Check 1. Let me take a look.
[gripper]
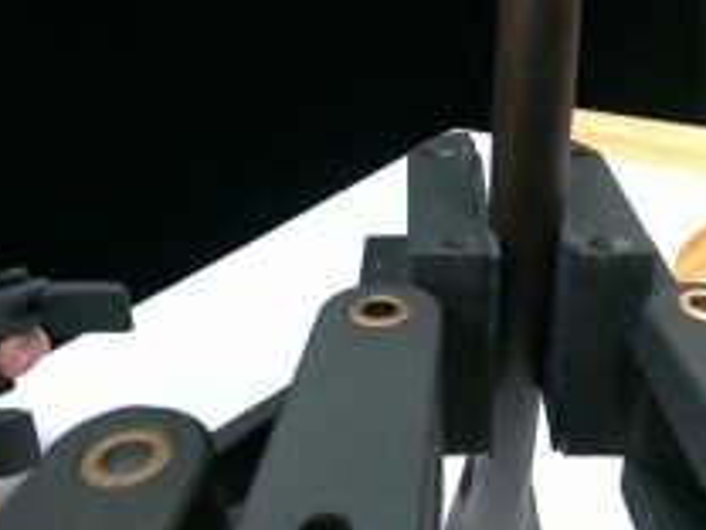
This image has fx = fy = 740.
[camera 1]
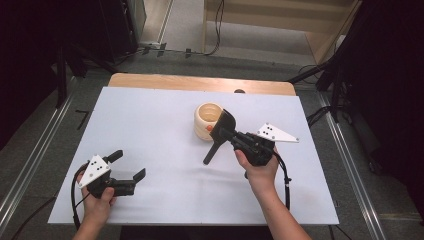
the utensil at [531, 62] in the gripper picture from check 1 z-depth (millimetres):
80
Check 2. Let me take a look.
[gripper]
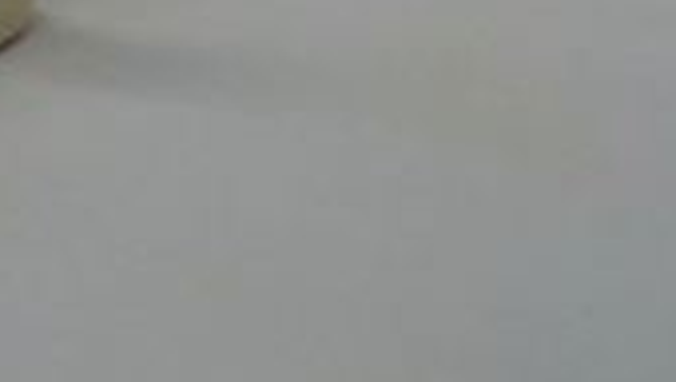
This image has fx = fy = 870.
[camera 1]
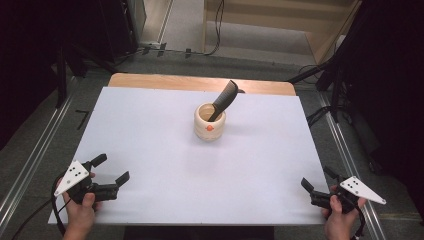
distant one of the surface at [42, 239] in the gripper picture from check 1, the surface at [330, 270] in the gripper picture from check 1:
surface at [42, 239] in the gripper picture from check 1
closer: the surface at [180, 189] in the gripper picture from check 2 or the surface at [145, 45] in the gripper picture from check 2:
surface at [180, 189] in the gripper picture from check 2
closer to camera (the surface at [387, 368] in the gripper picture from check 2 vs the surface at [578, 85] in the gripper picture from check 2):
surface at [387, 368] in the gripper picture from check 2
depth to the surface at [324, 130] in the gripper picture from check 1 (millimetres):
1328
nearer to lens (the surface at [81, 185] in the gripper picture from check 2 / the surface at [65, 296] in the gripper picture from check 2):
surface at [65, 296] in the gripper picture from check 2
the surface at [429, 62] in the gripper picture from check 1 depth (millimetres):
1376
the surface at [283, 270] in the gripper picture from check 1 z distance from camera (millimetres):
519
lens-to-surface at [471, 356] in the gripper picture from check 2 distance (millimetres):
191
